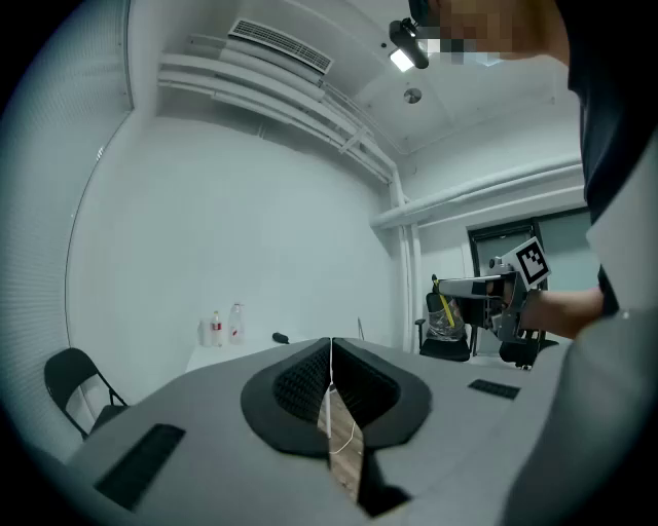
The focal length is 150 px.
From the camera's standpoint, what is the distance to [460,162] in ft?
4.95

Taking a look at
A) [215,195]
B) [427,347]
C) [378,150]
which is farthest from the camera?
[378,150]

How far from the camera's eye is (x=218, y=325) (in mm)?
882

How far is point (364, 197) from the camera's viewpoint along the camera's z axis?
7.405 feet

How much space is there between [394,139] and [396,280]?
7.564 ft

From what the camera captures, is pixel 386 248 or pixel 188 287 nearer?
pixel 188 287

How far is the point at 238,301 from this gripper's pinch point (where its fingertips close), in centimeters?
119.8

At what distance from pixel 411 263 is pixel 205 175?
257.0 centimetres

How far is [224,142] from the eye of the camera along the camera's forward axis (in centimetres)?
105.5

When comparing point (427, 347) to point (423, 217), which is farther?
point (423, 217)

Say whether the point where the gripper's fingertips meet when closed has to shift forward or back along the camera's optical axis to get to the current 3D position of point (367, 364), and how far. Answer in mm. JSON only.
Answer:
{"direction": "back", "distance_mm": 40}

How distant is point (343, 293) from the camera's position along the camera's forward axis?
1.73 meters

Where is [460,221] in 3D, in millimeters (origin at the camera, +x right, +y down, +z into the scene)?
(1753, -553, 1697)

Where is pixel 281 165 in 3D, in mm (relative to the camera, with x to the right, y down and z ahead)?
(-503, -1000, 1417)

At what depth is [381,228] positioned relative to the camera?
2301 mm

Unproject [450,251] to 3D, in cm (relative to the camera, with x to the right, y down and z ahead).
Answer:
(162.6, -15.0, 177.9)

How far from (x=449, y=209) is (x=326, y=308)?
6.212 ft

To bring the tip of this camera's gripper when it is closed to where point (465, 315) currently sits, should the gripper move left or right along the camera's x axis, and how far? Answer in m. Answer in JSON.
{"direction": "right", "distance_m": 0.229}

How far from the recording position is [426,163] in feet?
6.15

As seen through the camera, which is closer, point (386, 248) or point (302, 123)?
point (302, 123)

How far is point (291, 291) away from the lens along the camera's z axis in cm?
134.3

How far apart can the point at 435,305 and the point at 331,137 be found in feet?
7.93

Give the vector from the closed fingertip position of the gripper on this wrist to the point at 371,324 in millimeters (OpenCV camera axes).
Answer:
(560, 791, 1879)

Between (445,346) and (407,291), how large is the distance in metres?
0.87

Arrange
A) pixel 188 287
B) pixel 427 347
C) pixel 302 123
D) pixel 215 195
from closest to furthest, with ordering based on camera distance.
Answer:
pixel 188 287 < pixel 215 195 < pixel 302 123 < pixel 427 347

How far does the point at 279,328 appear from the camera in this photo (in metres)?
1.22

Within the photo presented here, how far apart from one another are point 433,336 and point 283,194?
2400 mm
